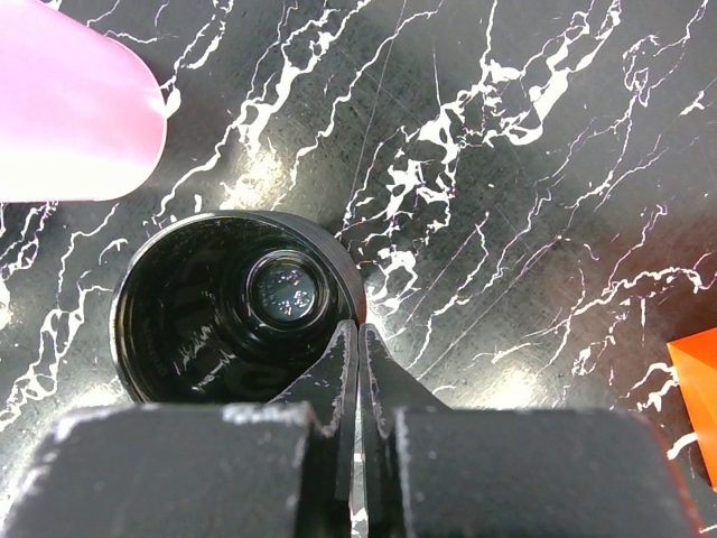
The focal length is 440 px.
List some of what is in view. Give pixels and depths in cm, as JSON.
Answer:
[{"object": "lidless black cup", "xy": [225, 308], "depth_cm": 21.2}]

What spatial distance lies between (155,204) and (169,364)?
163 millimetres

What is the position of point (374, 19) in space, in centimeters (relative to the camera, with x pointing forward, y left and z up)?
(26.5, -0.7, 15.5)

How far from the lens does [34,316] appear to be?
0.322 metres

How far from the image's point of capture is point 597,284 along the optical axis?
11.04 inches

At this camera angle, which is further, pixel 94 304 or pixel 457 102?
pixel 94 304

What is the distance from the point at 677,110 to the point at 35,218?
427 mm

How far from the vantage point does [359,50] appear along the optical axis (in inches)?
10.60

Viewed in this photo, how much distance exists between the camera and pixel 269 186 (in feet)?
0.948

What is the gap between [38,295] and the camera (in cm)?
31.8

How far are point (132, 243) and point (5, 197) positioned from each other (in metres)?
0.090

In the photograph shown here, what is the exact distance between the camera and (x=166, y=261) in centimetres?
16.9

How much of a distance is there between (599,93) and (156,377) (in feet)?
0.926

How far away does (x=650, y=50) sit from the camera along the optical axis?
0.835ft

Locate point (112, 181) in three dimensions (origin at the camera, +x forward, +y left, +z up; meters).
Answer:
(0.271, 0.156, 0.058)

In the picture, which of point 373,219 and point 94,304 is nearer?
point 373,219

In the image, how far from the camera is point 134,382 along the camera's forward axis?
0.158 m

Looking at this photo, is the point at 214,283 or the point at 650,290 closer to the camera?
the point at 214,283
